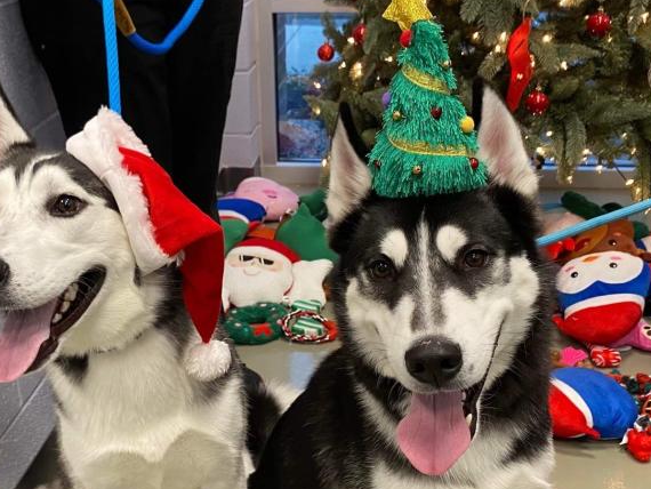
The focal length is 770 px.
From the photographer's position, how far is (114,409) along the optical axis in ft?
4.41

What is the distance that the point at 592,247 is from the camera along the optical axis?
2.88 meters

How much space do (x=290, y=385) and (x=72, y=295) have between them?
39.6 inches

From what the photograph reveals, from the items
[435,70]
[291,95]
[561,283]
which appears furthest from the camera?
[291,95]

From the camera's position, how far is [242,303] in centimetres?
284

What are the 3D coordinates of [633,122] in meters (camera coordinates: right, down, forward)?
(1.12, -0.44, 2.89)

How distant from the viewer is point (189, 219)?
1210 millimetres

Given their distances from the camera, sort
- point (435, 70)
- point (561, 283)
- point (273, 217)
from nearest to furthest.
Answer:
point (435, 70), point (561, 283), point (273, 217)

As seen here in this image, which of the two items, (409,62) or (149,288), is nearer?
(409,62)

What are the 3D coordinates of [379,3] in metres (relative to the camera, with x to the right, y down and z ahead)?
(0.20, -0.87, 2.88)

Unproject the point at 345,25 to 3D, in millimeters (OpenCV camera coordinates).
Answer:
(77, -863, 3122)

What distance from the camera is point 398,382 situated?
120 centimetres

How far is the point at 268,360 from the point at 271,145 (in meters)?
1.91

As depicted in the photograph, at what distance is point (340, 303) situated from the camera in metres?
1.25

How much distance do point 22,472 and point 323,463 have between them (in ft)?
3.11

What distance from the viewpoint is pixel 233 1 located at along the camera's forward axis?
6.52 feet

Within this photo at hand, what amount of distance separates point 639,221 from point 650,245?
50 cm

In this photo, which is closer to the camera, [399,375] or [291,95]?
[399,375]

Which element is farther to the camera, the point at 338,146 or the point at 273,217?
the point at 273,217

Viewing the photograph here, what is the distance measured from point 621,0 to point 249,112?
6.06 ft

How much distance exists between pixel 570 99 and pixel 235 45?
1379 mm

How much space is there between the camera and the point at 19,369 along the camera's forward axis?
3.92ft

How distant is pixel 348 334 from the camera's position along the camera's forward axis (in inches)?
48.6
